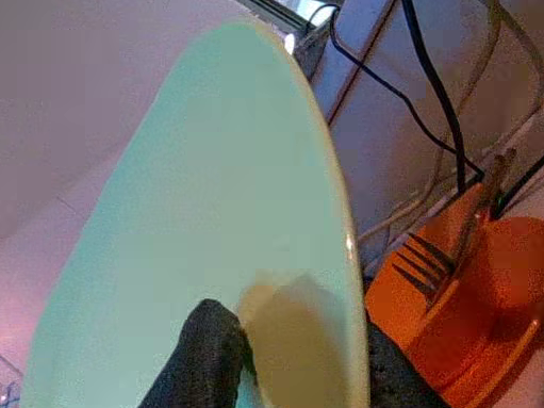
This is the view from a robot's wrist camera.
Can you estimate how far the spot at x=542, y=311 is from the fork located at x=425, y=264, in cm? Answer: 11.3 centimeters
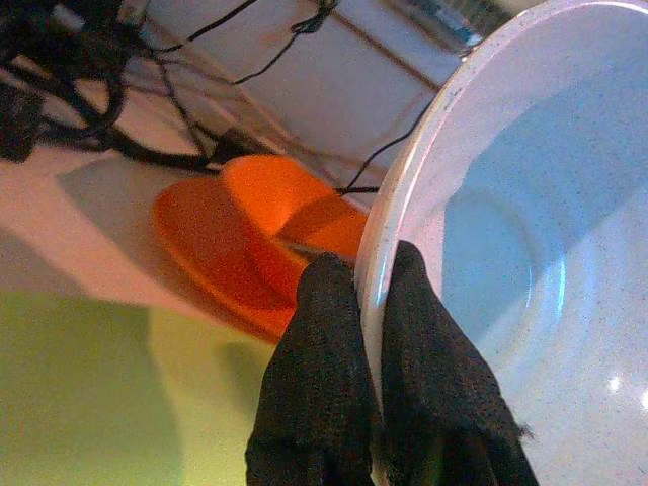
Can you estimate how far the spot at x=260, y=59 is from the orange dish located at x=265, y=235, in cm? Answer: 30.7 centimeters
